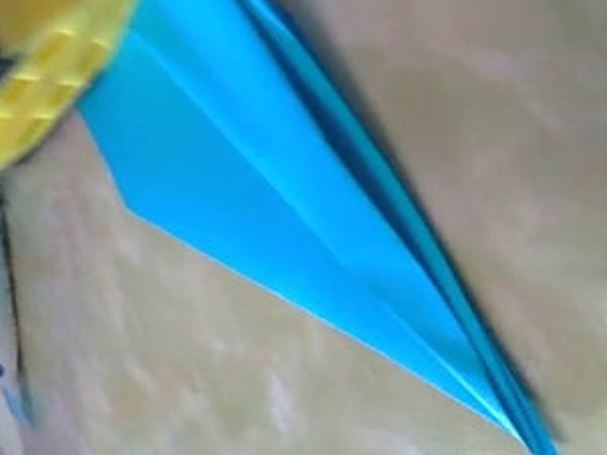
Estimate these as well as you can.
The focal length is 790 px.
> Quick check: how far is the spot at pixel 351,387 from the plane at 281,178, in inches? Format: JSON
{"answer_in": 1.9}
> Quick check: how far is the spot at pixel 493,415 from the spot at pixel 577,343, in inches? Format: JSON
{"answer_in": 1.0}
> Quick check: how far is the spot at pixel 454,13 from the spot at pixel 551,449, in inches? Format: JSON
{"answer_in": 2.9}
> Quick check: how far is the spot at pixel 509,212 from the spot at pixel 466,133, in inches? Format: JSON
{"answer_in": 0.6}
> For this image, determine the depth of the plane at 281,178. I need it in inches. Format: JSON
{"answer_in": 6.4}
